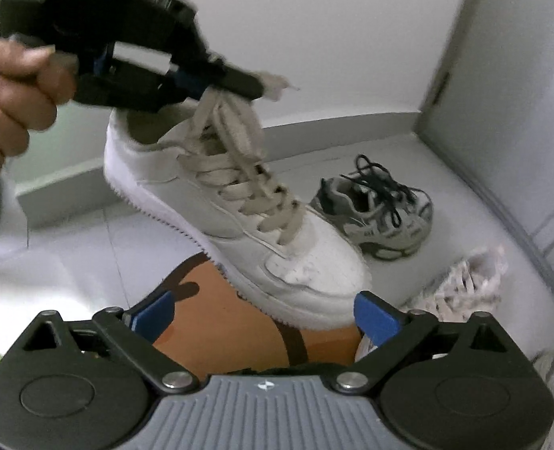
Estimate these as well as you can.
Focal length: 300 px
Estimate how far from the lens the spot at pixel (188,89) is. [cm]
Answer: 15.5 centimeters.
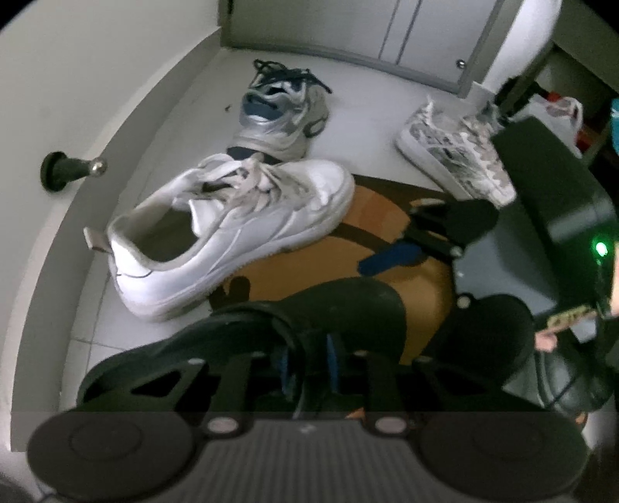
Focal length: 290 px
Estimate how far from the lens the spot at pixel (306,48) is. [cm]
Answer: 63.8 centimeters.
